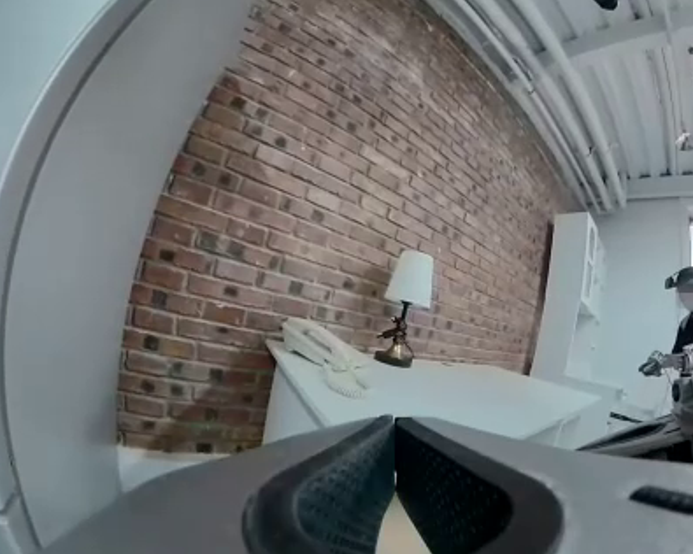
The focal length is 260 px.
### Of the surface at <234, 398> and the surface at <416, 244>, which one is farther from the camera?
the surface at <416, 244>

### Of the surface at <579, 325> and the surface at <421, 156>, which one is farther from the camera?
the surface at <579, 325>

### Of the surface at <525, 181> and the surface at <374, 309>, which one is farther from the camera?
the surface at <525, 181>

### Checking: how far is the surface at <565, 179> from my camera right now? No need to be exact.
roughly 185 centimeters

